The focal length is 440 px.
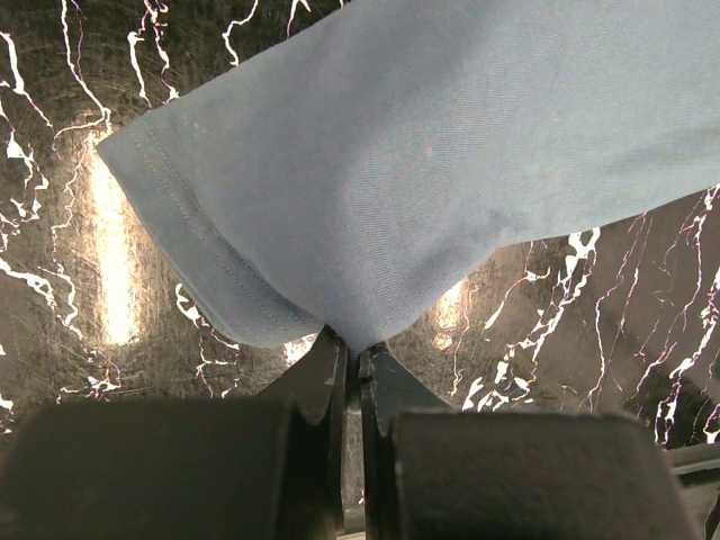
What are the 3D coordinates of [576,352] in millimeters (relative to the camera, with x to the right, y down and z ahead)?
(137, 50, 278)

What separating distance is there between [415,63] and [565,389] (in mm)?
226

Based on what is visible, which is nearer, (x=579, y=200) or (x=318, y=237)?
(x=318, y=237)

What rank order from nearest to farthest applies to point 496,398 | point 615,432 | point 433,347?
1. point 615,432
2. point 433,347
3. point 496,398

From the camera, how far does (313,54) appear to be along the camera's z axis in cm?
16.6

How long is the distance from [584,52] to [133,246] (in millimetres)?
213

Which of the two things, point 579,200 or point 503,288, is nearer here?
point 579,200

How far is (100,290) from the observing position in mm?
181

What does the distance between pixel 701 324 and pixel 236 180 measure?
329 mm

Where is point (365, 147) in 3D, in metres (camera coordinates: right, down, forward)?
(0.001, -0.047, 0.163)

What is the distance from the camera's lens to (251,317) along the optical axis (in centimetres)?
17.7

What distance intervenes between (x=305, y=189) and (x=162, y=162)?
5.5 centimetres

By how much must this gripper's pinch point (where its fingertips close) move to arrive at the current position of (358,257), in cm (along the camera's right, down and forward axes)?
(0.1, -2.6, 1.3)

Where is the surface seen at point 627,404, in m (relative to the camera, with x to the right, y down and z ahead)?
(0.190, 0.093, 0.310)

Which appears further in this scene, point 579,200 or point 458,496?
point 579,200

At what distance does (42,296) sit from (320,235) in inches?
4.60

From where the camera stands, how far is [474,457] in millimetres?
40

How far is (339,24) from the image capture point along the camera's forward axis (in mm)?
165

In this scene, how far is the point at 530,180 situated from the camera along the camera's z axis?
0.675 feet

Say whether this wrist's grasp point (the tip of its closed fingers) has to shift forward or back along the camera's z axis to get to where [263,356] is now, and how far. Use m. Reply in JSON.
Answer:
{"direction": "forward", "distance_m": 0.064}

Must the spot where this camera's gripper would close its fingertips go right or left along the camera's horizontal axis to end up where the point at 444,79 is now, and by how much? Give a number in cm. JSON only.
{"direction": "right", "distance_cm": 3.5}

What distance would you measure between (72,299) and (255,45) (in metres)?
0.127

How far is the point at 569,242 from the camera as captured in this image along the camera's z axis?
0.815ft

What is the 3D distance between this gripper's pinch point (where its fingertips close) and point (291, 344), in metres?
0.076

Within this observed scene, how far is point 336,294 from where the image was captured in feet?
0.517

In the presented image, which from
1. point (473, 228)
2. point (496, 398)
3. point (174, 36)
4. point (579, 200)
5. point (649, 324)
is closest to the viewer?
point (174, 36)

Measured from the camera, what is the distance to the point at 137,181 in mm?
164
